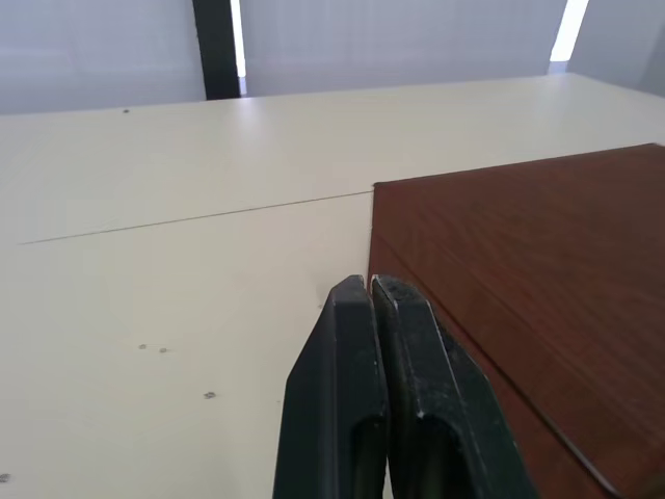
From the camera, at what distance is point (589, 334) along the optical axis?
0.389ft

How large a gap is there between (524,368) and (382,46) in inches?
30.17

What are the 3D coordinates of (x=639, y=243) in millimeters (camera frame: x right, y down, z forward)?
(120, -1, 160)

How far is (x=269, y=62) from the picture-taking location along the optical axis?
2.379 feet

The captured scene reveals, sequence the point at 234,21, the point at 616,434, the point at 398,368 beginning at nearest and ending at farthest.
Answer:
the point at 398,368 → the point at 616,434 → the point at 234,21

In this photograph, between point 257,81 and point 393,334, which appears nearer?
point 393,334

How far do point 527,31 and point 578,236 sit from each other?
0.873 metres

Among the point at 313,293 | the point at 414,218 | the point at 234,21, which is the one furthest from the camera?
the point at 234,21

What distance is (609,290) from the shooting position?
135 millimetres

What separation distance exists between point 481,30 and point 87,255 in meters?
0.822

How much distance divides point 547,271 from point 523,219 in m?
0.034

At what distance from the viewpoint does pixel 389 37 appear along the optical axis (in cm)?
76.3

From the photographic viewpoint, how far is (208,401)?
7.71 inches

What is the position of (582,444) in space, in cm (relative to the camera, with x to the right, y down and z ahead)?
(6.3, 5.1, 10.4)

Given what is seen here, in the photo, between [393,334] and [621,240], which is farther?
[621,240]

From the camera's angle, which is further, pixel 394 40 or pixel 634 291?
pixel 394 40

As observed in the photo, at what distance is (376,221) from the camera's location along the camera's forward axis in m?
0.200

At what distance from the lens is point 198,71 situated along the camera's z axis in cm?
69.7

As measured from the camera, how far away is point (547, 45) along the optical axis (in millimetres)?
883

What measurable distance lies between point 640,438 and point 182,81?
0.756 m

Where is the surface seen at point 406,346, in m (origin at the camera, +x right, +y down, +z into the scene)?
(0.012, 0.016, 0.067)

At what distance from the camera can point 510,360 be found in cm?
12.6
